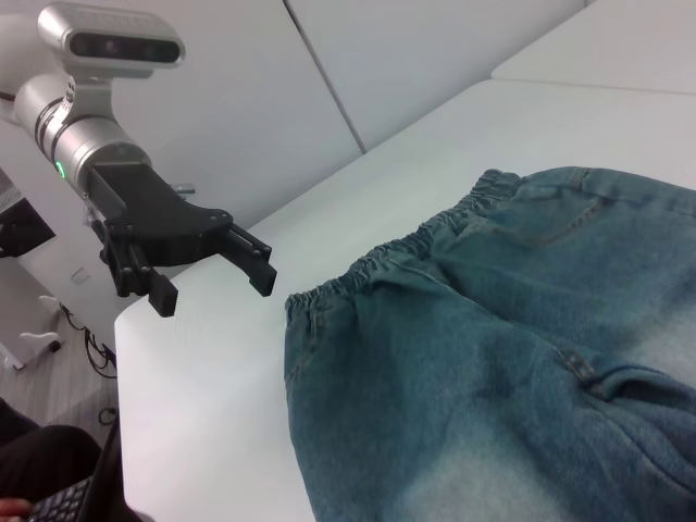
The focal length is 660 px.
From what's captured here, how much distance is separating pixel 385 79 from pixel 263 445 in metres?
0.55

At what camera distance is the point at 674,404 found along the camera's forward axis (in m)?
0.37

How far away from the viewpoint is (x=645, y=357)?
1.333 feet

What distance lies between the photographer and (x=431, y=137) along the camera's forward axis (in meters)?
0.85

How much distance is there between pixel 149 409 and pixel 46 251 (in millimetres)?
1035

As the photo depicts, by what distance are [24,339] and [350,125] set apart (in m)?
2.06

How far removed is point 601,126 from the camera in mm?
650

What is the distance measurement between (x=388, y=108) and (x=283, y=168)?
6.56 inches

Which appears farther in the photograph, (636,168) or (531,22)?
(531,22)

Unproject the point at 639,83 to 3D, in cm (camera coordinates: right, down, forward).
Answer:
(29.3, -18.5, 68.5)

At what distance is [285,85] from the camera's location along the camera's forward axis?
83.4cm

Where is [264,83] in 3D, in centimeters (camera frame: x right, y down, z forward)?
(-11.3, -22.4, 82.4)

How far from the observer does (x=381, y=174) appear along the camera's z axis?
0.83 metres

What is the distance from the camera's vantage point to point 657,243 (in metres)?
0.47

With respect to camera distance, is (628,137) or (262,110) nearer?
(628,137)

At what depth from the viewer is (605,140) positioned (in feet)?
2.05

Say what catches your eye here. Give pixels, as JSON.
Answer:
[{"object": "waist", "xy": [381, 262]}]

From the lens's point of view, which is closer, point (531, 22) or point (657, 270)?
point (657, 270)
